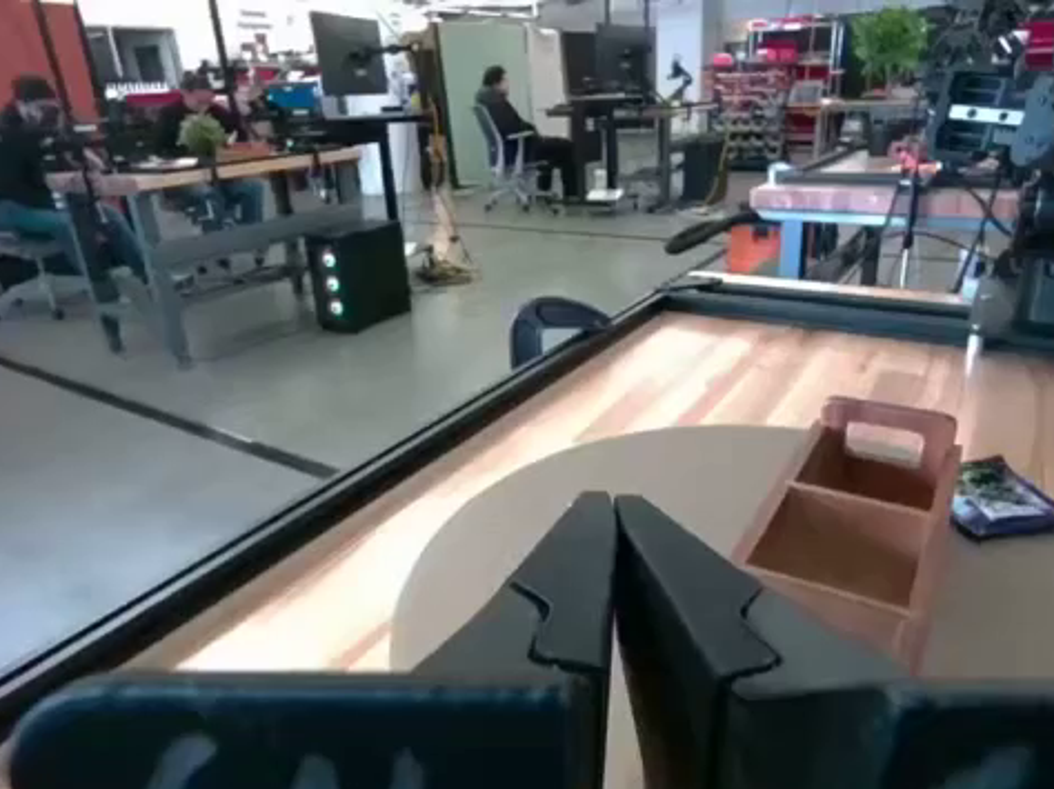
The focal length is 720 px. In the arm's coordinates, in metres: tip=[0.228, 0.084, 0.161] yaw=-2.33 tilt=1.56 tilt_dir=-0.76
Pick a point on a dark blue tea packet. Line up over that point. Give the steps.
Dark blue tea packet: at (1001, 503)
Spot straight below the gripper: below the picture
Gap right in the picture ≈ 0.234 m
Gap up in the picture ≈ 0.263 m
Picture right, in the arm's axes = (cos(yaw), sin(yaw)) = (cos(-2.33), sin(-2.33)) = (-0.688, -0.725)
Picture up, in the arm's axes = (-sin(yaw), cos(yaw)) = (0.725, -0.688)
Move = gap right · picture right + gap up · picture up = 0.234 · (-0.688, -0.725) + 0.263 · (0.725, -0.688) = (0.030, -0.351) m
New position = tip + move = (0.228, 0.084) + (0.030, -0.351) = (0.258, -0.267) m
Length of the move = √(0.030² + (-0.351)²) = 0.352 m
Lined up before the move (within 0.02 m)? 0.352 ≥ 0.02, so no
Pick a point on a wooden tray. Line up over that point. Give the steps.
Wooden tray: at (843, 543)
Spot straight below the gripper: below the picture
Gap right in the picture ≈ 0.121 m
Gap up in the picture ≈ 0.204 m
Picture right, in the arm's axes = (cos(yaw), sin(yaw)) = (cos(-2.33), sin(-2.33)) = (-0.688, -0.725)
Picture up, in the arm's axes = (-sin(yaw), cos(yaw)) = (0.725, -0.688)
Move = gap right · picture right + gap up · picture up = 0.121 · (-0.688, -0.725) + 0.204 · (0.725, -0.688) = (0.065, -0.228) m
New position = tip + move = (0.228, 0.084) + (0.065, -0.228) = (0.293, -0.144) m
Length of the move = √(0.065² + (-0.228)²) = 0.237 m
Lined up before the move (within 0.02 m)? 0.237 ≥ 0.02, so no
